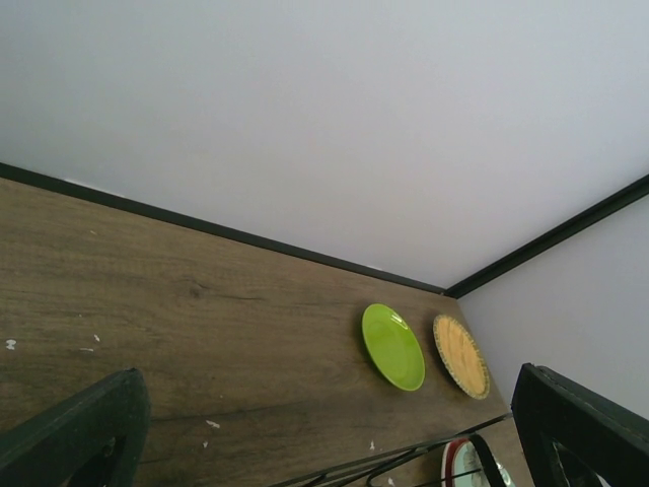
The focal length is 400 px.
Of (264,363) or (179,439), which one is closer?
(179,439)

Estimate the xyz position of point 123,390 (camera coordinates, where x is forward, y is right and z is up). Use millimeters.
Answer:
(84, -44, -31)

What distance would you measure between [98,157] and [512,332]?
0.909 metres

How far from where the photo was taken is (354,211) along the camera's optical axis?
64.5cm

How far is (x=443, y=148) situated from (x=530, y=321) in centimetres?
55.4

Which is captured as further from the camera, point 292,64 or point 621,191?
point 621,191

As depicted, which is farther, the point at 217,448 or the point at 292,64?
the point at 292,64

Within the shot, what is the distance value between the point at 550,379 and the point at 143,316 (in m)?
0.390

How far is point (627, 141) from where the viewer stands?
69.9cm

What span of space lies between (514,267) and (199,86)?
84.8cm

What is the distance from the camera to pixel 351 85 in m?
0.444

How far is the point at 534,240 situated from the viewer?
93.8 cm

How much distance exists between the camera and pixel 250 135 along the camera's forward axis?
461 millimetres

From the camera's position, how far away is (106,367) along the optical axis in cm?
34.3

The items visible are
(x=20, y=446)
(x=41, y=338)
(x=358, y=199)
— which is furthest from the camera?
(x=358, y=199)

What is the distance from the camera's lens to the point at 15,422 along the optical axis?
28.0 cm

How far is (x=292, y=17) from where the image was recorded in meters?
0.363

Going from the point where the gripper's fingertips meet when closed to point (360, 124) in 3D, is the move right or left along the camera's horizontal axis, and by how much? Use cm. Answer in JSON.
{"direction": "right", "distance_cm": 3.9}

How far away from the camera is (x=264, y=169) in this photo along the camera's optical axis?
514 millimetres

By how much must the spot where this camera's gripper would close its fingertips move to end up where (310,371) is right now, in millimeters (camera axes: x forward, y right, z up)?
(416, -24, -126)

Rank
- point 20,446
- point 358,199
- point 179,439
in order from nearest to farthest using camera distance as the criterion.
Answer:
point 20,446, point 179,439, point 358,199

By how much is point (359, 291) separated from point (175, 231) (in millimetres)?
340

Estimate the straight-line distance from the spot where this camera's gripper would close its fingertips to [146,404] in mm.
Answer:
45

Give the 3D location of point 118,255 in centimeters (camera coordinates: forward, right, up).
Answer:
(41.0, -21.9, -0.8)

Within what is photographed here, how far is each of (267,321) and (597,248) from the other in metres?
0.758

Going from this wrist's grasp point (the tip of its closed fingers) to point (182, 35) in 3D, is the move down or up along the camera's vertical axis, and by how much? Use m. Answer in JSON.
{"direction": "up", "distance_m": 0.222}

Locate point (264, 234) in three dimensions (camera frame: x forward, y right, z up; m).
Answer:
(0.625, -0.101, 0.019)
